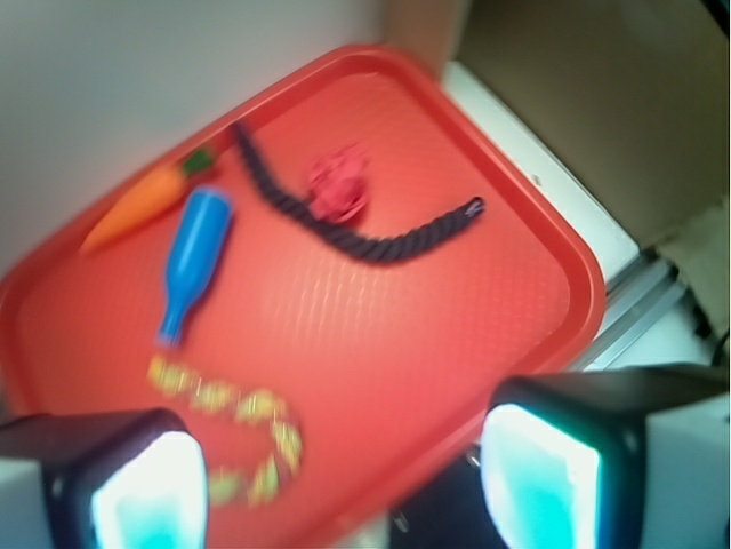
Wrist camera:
1. Give the depth of point (611, 191) relative to the camera. [cm] Number only.
27.2
2. Give me the range from the camera to point (243, 324). [cm] Number only.
27.4
3. Camera-to-point (462, 225) range? [cm] Number only.
27.1
